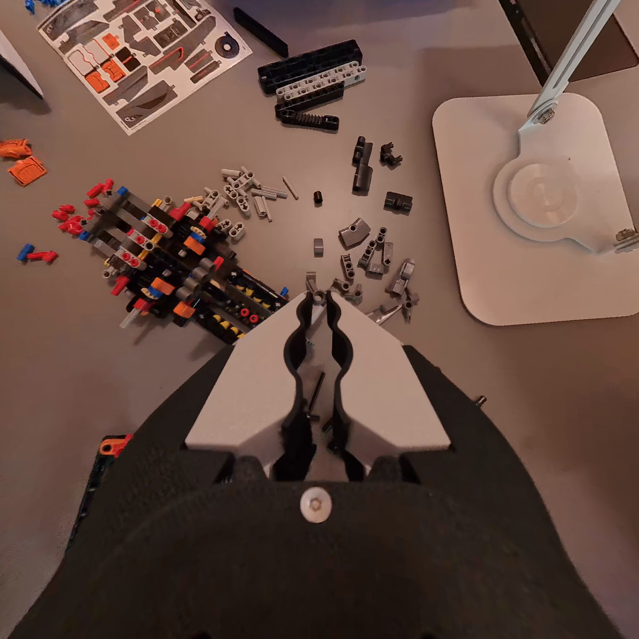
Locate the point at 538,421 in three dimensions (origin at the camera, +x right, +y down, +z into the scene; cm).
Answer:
(17.9, 8.3, 21.8)

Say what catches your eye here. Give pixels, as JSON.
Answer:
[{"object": "small grey connector", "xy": [318, 297]}]

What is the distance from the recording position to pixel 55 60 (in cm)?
26.4

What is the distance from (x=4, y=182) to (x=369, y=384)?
0.369 m

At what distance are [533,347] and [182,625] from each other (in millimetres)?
279

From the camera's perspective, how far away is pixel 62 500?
20.0 centimetres

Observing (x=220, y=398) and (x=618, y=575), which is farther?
(x=618, y=575)

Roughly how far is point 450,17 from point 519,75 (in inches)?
3.84

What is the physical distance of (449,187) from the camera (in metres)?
0.249

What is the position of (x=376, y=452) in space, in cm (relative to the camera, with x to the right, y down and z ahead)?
(1.4, 3.3, 6.8)

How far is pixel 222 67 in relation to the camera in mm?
267

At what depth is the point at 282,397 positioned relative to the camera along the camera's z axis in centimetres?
7.5

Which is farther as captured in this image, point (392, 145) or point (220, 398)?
point (392, 145)

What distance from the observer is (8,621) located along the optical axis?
186 millimetres

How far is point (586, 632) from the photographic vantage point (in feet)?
0.129

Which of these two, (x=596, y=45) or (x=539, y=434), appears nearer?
(x=539, y=434)

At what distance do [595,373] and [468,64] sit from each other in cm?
32.1

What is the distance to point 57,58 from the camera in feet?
0.868
